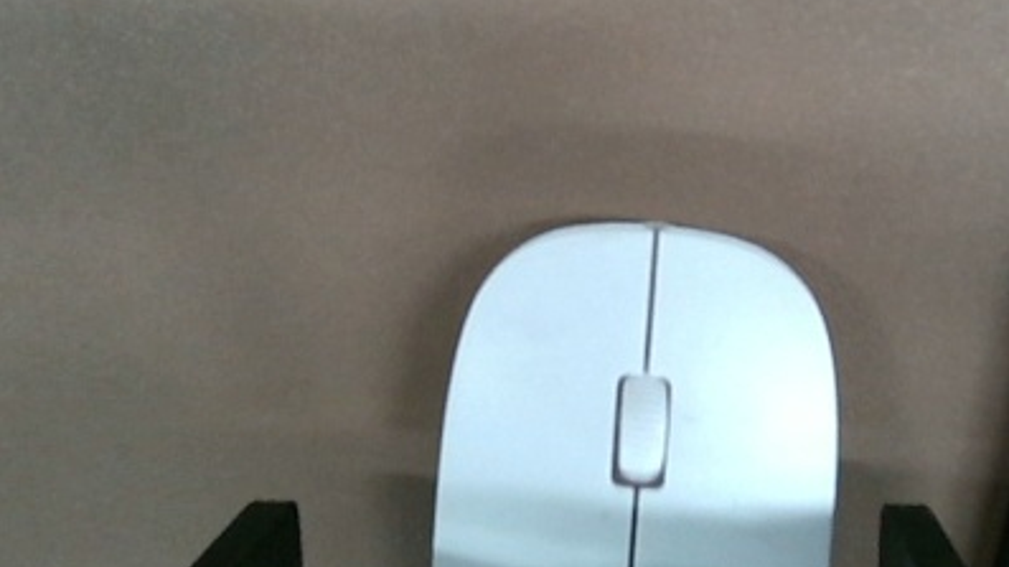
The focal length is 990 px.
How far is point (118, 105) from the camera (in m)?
0.147
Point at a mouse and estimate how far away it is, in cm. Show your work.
Pixel: (636, 466)
Opposite edges: (436, 508), (832, 523)
Apparent size = sqrt((832 - 436)^2 + (523 - 508)^2) = 396 px
True size ≈ 5.5 cm
Distance from the camera = focal length * true size / apparent size = 990 * 5.5 / 396 = 13.8 cm
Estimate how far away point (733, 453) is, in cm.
13.3
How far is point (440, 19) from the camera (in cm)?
14.4
